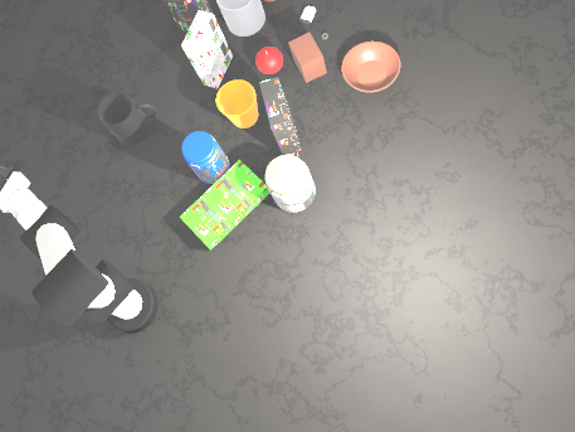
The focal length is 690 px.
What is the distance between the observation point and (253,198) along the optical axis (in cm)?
140.3

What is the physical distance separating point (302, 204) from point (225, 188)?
163mm

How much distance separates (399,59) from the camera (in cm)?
144.3

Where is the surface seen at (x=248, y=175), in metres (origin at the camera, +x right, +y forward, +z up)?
(-0.080, 1.420, 0.082)

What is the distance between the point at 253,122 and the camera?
148.4 cm

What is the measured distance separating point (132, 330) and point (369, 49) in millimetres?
760

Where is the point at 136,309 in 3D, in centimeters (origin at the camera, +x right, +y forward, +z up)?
(-29.5, 135.5, -18.3)

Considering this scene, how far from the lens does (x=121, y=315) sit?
52.44 inches

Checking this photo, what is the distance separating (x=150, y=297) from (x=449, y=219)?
23.60 inches

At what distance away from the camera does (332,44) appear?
152.0 cm

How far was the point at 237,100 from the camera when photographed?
1.49 m

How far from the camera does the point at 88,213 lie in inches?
58.86

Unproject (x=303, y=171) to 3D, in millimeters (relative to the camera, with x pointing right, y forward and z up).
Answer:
(31, 1322, 84)

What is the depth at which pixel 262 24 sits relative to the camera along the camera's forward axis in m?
1.56

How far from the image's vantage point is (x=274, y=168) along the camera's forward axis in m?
1.33
